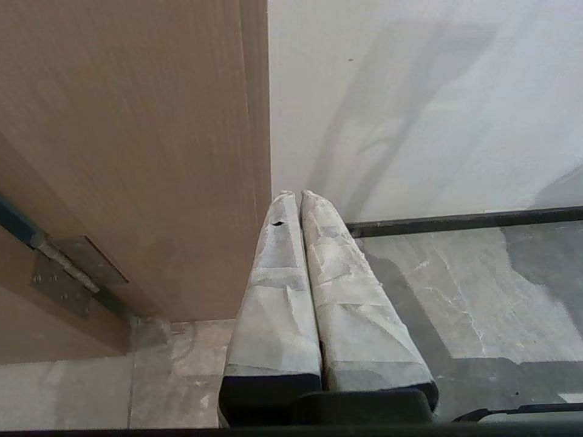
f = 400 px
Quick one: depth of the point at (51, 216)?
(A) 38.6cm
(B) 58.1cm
(A) 38.6cm

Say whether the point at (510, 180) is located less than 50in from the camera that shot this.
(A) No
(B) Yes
(B) Yes

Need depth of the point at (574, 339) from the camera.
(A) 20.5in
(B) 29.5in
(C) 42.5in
(B) 29.5in

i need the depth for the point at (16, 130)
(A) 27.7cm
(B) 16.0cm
(A) 27.7cm

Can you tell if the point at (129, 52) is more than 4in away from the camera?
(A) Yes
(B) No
(A) Yes

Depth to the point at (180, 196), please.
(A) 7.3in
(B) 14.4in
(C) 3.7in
(B) 14.4in

